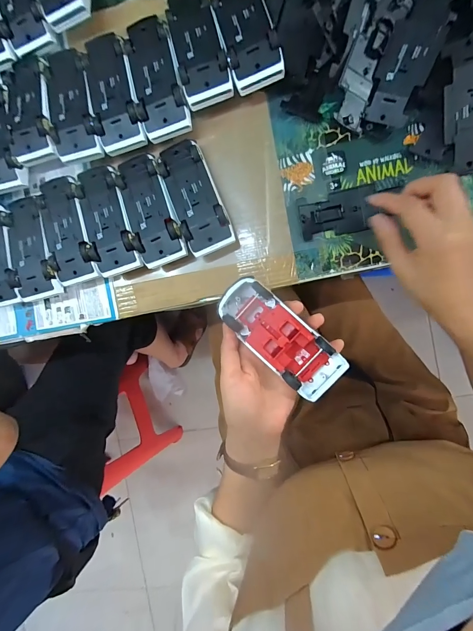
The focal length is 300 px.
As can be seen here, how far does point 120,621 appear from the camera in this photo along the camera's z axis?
136.7 centimetres

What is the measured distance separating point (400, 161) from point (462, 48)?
0.10 metres

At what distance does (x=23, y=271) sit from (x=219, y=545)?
385mm

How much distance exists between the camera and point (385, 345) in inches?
19.89

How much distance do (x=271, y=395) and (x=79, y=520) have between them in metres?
0.54

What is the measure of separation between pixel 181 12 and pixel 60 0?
0.13 m

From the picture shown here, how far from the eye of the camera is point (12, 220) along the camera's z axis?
0.37 m

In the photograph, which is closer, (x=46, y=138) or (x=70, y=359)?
(x=46, y=138)

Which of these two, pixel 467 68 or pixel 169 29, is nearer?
pixel 467 68

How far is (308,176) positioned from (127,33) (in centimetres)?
25.2

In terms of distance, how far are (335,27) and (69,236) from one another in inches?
14.05

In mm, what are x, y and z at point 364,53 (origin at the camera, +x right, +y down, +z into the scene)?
(129, -263, 305)

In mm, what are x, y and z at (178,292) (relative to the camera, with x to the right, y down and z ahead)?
(-73, -29, 382)

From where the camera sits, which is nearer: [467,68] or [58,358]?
[467,68]

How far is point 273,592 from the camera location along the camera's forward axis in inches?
8.85

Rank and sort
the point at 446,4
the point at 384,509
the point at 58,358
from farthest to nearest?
1. the point at 58,358
2. the point at 446,4
3. the point at 384,509

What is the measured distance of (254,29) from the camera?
30.7 cm

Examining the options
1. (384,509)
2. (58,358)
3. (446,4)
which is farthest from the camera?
(58,358)

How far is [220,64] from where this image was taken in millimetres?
311

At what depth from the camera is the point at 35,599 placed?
51.8 cm

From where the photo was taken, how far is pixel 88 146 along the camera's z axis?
1.130 ft

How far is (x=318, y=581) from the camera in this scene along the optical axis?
0.21 m

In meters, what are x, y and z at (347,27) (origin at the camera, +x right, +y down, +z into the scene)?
(0.109, -0.284, 0.299)
